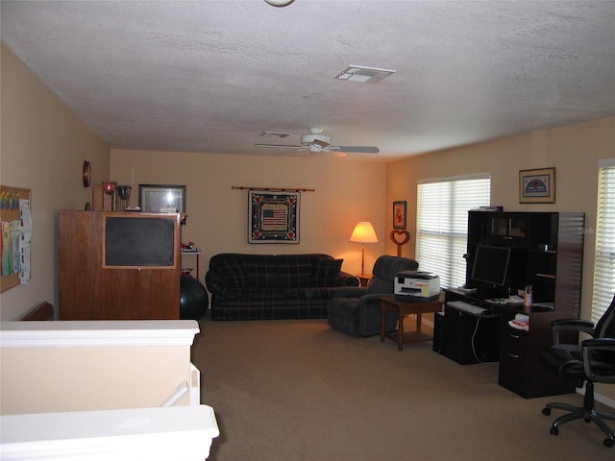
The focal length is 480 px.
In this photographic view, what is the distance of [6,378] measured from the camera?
1790 mm

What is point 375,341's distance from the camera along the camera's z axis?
5742 millimetres

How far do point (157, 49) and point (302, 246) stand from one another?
544 cm

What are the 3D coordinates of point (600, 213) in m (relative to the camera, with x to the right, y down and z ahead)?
(2.53, -0.15, 4.14)

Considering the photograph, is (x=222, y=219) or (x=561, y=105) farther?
(x=222, y=219)

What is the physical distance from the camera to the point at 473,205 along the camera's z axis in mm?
5883

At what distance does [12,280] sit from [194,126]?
2614mm

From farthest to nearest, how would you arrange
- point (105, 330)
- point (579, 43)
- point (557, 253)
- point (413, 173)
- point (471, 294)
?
point (413, 173) → point (471, 294) → point (557, 253) → point (579, 43) → point (105, 330)

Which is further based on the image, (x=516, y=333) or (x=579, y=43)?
(x=516, y=333)

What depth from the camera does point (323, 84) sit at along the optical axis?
316cm

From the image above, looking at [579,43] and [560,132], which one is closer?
[579,43]

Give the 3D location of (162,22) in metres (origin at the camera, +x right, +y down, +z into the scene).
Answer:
(-0.65, -0.94, 2.15)

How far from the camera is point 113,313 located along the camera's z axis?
138 inches

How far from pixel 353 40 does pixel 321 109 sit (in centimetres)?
161

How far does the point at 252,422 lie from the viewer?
141 inches

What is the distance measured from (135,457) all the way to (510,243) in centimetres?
448

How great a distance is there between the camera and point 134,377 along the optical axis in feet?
6.29

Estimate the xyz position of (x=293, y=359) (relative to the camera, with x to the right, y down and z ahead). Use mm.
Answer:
(-147, 1360, 5039)

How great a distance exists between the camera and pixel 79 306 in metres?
3.47

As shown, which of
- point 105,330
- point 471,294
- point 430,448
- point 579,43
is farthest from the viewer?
point 471,294

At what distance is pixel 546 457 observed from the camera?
3127 mm

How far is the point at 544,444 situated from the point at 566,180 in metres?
2.40

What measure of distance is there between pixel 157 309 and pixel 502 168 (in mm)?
3929
